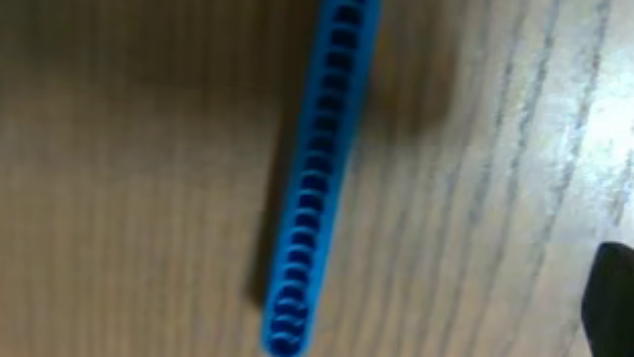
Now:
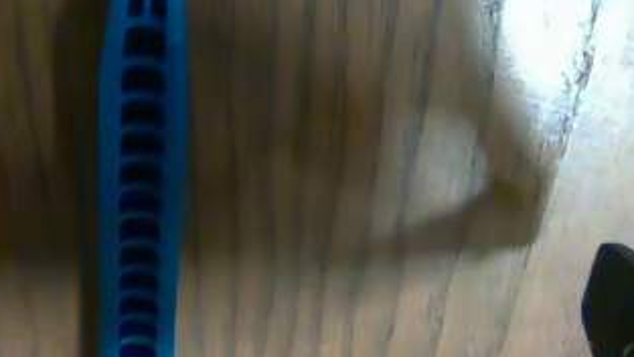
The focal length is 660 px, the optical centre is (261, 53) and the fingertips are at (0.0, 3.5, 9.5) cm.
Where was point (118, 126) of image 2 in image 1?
[326, 45]
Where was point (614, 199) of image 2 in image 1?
out of view
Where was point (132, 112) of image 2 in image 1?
[337, 37]
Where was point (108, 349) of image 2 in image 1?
[289, 204]
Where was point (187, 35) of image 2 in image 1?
out of view
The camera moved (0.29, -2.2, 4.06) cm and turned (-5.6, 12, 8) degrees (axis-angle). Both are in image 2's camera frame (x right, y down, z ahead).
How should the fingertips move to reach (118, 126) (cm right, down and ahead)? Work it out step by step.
Same point in image 1: (326, 45)
Lens distortion: small
With the camera's turn undone = (326, 45) rotated by (5.6, -12, -8) degrees = (181, -19)
Shift in y = -19 − 126 = -145 px
Pixels from centre = -19 − 53 = -72 px
Depth = (focal length × move down − pixels from centre × move ahead) / shift = (660 × (-2.2) − (-72) × 4.06) / (-145) = (-1452 − (-292.32)) / (-145) = -1159.68 / (-145) = 8.0 cm
Right of the camera = (x − centre x) × depth / focal length = (118 − 261) × 8.0 / 660 = -1.7 cm
Down from the camera = (y − centre y) × depth / focal length = (126 − 53) × 8.0 / 660 = 0.9 cm
Offset = (right, down, depth) − fingertips = (-1.7, 0.9, 8.0) − (0.0, 3.5, 9.5) = (-1.7, -2.6, -1.5) cm
Is that point where the fingertips would close? no
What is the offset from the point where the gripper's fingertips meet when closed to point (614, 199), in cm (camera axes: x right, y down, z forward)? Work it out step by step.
Same point in image 1: out of view, so can't triangulate
Estimated depth ≈ 10.3 cm
Right of the camera = (x − centre x) × depth / focal length = (614 − 261) × 10.3 / 660 = 5.5 cm
Down from the camera = (y − centre y) × depth / focal length = (199 − 53) × 10.3 / 660 = 2.3 cm
Offset = (right, down, depth) − fingertips = (5.5, 2.3, 10.3) − (0.0, 3.5, 9.5) = (5.5, -1.2, 0.8) cm
Is that point where the fingertips would close? no
